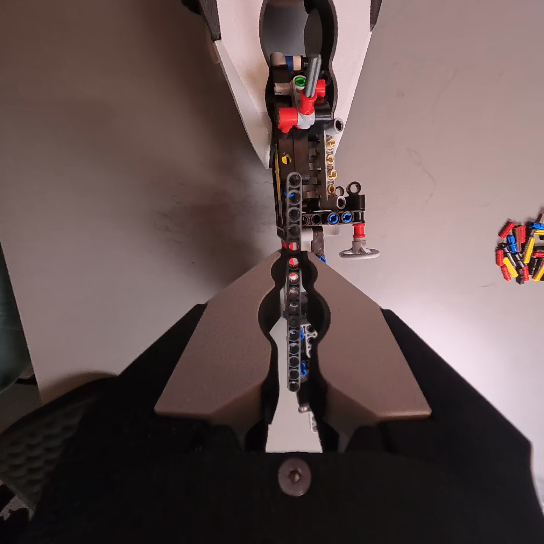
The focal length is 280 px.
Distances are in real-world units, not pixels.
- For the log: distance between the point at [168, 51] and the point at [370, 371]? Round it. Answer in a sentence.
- Measured in 3D, the distance from the point at [168, 51] to the point at [370, 371] is 26 cm.
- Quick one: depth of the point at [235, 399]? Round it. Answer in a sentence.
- The z-distance from the camera to the point at [235, 399] is 7 cm.
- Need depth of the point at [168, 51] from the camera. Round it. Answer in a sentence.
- The camera sees the point at [168, 51] at a depth of 22 cm.
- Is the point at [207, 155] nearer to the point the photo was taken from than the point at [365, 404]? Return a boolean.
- false
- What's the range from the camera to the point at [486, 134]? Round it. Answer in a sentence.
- The distance between the lens and the point at [486, 134] is 22 cm.
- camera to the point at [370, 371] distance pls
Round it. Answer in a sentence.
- From where the picture was taken, the point at [370, 371] is about 7 cm away.
